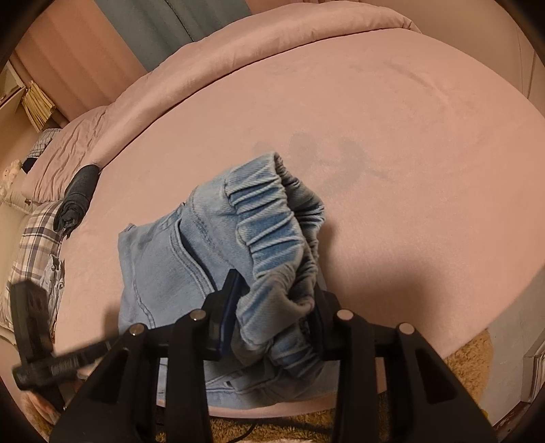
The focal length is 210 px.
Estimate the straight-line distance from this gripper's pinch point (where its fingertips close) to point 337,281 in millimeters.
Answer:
47

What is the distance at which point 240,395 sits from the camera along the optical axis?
0.096 m

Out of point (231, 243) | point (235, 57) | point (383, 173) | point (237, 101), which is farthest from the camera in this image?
point (235, 57)

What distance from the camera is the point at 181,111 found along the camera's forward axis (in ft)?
1.351

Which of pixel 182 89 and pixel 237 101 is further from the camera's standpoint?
pixel 182 89

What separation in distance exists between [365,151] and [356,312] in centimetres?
14.5

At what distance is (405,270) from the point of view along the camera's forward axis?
4.94 inches

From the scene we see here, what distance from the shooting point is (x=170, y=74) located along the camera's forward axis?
52.6 cm

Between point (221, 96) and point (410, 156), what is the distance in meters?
0.366

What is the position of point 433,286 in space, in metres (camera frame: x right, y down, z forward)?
(0.114, 0.043, 0.112)

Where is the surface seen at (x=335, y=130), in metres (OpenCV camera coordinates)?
(0.069, -0.103, 0.207)

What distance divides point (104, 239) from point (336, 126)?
0.414m

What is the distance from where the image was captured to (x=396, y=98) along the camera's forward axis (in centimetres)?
20.1

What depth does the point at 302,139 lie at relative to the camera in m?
0.218

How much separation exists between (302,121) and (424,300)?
0.226 m

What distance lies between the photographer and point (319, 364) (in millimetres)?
87

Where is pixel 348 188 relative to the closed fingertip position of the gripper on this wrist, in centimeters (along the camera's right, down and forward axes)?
(6.4, -6.8, 4.1)

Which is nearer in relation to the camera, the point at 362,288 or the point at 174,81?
the point at 362,288

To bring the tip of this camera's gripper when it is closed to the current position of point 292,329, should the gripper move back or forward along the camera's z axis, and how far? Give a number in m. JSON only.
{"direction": "back", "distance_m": 0.040}

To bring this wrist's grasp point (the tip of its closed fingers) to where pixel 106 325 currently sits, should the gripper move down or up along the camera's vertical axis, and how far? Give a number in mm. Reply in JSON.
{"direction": "down", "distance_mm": 108}

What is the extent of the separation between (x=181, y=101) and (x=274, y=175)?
523 millimetres

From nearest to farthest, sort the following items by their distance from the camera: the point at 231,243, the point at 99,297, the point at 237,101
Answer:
1. the point at 231,243
2. the point at 99,297
3. the point at 237,101

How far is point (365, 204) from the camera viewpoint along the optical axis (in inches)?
6.25

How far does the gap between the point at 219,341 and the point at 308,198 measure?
0.300 ft

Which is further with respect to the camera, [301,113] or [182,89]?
[182,89]

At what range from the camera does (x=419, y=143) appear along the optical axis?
163 millimetres

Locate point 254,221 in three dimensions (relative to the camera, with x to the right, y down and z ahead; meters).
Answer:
(-0.009, -0.002, 0.104)
